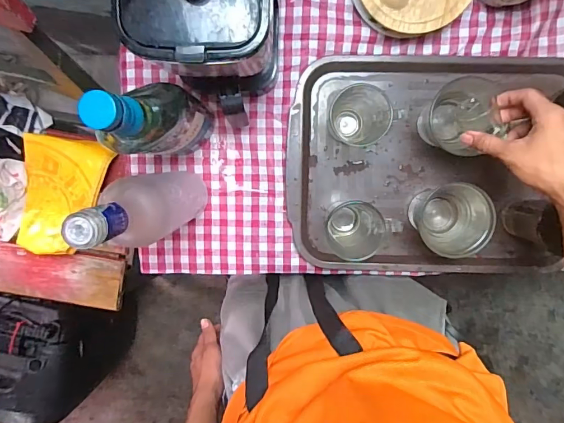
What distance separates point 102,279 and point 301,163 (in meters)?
0.557

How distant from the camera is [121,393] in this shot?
1366 millimetres

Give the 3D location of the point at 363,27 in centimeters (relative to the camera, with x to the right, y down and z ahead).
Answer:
(11.3, -25.5, 57.3)

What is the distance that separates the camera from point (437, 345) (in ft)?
1.484

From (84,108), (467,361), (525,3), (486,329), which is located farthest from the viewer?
(486,329)

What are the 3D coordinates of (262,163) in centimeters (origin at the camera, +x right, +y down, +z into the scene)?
(-2.8, -7.0, 60.1)

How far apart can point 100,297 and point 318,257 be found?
20.91 inches

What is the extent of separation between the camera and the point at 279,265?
62.6 cm

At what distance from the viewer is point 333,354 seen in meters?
0.434

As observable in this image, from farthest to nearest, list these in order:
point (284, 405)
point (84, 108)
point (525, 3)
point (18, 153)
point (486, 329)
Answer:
point (486, 329)
point (18, 153)
point (525, 3)
point (284, 405)
point (84, 108)

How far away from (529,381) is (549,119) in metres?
1.200

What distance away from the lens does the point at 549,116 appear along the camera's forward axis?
41.9 centimetres

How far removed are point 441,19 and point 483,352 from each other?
1.157 metres

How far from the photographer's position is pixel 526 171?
427mm

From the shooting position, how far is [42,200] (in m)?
0.850

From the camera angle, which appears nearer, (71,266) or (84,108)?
(84,108)

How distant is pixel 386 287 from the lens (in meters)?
0.585

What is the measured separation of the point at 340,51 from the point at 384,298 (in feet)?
1.128

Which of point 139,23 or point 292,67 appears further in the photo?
point 292,67

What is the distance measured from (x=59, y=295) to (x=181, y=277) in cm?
45.3

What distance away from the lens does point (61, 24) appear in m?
1.096

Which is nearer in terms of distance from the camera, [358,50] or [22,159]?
[358,50]

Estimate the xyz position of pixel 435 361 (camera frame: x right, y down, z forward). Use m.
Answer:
(0.151, 0.148, 0.409)
